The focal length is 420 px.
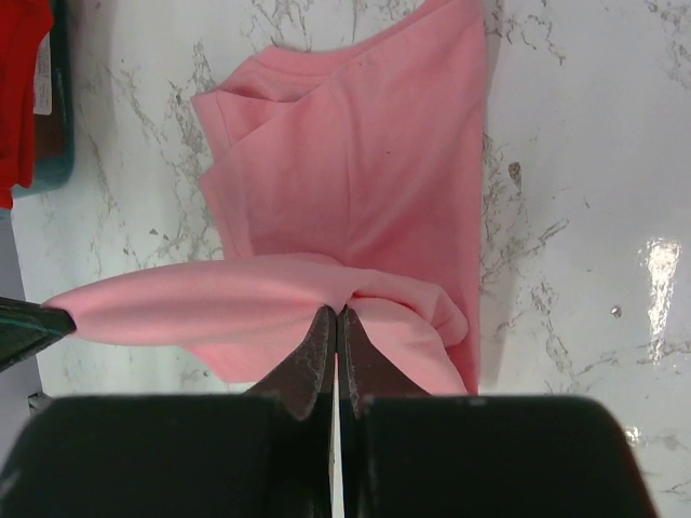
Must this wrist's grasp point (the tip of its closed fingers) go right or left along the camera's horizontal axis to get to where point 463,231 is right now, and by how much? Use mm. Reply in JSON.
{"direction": "right", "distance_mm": 77}

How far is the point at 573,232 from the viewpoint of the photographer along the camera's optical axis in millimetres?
235

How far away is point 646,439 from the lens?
23.7 centimetres

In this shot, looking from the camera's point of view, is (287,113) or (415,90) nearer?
(415,90)

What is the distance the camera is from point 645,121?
0.209m

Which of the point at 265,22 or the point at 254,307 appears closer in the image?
the point at 254,307

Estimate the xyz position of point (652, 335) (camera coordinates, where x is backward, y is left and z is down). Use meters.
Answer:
(-0.225, -0.167, 0.041)

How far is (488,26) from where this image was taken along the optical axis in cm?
23.7

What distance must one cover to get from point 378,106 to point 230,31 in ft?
0.485

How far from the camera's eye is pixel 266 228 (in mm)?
345

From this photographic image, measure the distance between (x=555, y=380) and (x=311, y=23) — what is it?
11.32 inches

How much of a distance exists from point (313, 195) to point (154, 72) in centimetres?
21.1

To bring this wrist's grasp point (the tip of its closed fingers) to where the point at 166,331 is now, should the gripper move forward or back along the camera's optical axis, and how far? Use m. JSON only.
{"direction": "forward", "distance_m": 0.064}

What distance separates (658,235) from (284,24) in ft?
0.905

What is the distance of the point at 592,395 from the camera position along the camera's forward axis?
0.248m

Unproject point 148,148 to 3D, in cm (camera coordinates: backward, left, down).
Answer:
(-41.7, 19.4, -11.1)

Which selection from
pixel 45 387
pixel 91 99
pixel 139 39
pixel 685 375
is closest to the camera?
pixel 685 375

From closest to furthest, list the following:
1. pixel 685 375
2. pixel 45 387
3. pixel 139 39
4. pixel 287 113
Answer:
1. pixel 685 375
2. pixel 287 113
3. pixel 139 39
4. pixel 45 387

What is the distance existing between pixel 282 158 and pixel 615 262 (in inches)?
9.08

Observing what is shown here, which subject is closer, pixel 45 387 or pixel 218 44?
pixel 218 44

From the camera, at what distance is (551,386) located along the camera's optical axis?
0.850ft

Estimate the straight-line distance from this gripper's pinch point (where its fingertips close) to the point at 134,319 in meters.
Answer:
0.134

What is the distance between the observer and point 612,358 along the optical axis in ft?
0.780

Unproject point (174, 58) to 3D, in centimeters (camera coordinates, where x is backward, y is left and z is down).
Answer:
(-37.3, 15.1, -17.9)

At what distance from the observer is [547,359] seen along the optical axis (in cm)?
25.7

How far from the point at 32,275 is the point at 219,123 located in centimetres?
47.1

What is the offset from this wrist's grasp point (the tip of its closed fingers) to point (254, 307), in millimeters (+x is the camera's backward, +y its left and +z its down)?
(-33, 36, 0)
